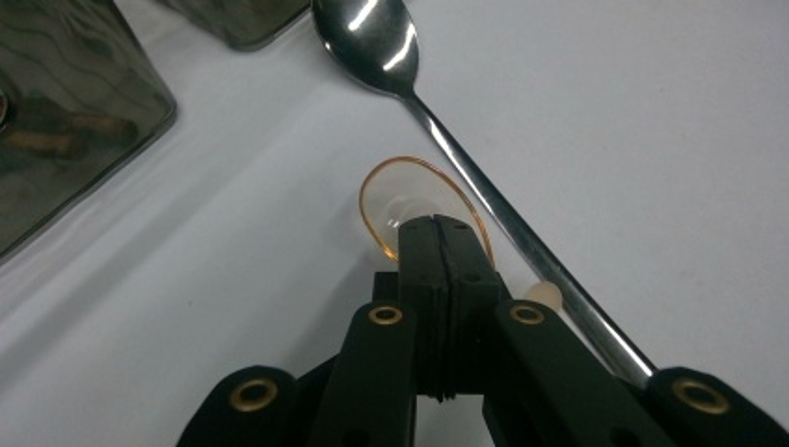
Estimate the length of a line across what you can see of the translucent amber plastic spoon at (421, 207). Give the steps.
Physical size ≈ 3.5 cm
Opposite edges: (360, 210), (473, 206)
Size in the image = √((473 − 360)² + (210 − 206)²) = 113 px
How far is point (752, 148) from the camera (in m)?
0.136
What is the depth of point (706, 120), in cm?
14.1
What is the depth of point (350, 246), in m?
0.119
